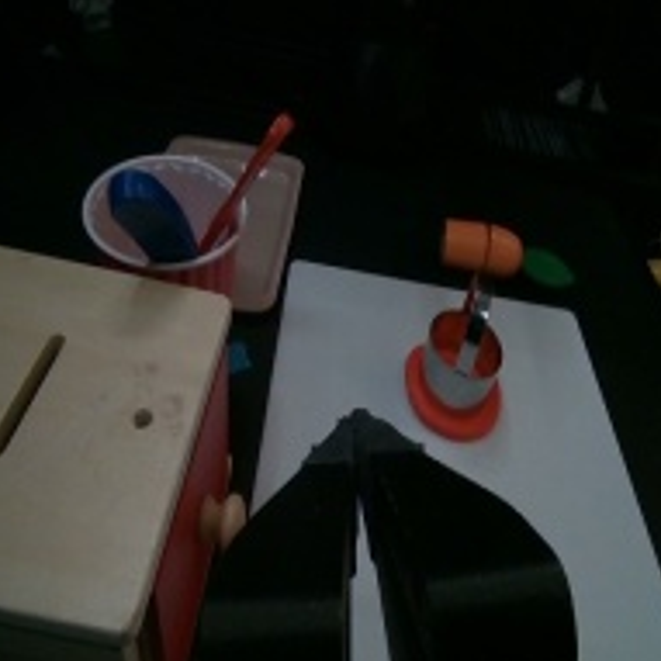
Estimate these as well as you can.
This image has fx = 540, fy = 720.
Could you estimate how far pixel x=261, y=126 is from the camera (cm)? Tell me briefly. Roughly 67.8 cm from the viewpoint.
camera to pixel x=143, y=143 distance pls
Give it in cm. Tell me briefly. Somewhere near 61.9 cm.
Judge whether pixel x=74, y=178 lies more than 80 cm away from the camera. No.
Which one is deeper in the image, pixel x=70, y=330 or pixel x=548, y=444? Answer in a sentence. Pixel x=548, y=444 is further away.
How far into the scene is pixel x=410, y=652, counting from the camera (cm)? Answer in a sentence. Pixel x=410, y=652 sits about 10.4 cm away.
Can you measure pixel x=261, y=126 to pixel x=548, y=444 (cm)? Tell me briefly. Straight line: 45.1 cm.
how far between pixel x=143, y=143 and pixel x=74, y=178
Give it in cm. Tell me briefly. Somewhere around 8.8 cm.
